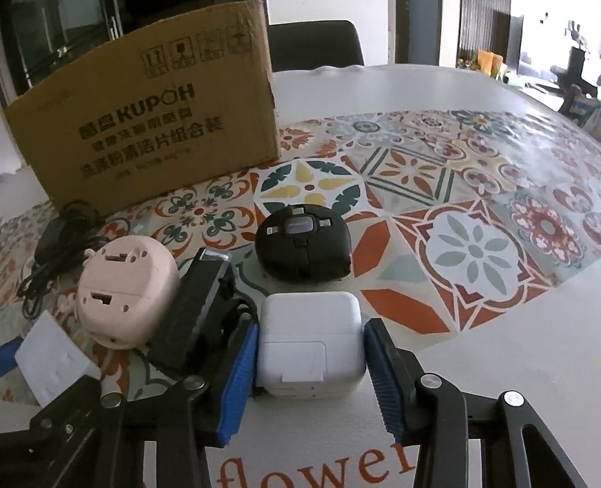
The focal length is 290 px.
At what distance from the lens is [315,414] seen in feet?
0.377

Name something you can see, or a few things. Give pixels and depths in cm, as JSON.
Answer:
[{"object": "white square charger", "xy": [310, 343], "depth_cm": 10.9}, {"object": "patterned tablecloth", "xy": [470, 248], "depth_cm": 17.2}, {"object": "dark chair", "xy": [314, 42], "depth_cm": 63.5}]

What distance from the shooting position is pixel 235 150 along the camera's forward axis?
0.239 metres

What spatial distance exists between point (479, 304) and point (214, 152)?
0.230m

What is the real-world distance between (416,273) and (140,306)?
15.5 cm

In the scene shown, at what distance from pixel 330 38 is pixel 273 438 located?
2.728ft

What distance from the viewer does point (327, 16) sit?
106.4 cm

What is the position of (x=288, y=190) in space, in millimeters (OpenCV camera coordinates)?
(-10, -43, 231)

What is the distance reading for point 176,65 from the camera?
169 millimetres

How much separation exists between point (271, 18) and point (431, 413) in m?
1.456

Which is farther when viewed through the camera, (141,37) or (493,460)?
(141,37)

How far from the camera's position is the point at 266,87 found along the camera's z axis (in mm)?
205

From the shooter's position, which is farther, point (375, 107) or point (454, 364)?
point (375, 107)

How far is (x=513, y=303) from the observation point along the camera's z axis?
0.139m

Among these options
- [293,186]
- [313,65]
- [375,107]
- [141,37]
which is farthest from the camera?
[313,65]

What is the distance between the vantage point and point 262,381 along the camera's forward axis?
103 millimetres

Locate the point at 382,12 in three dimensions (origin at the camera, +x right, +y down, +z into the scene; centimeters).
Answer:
(39.9, -117.9, 107.2)

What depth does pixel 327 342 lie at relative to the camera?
109 mm
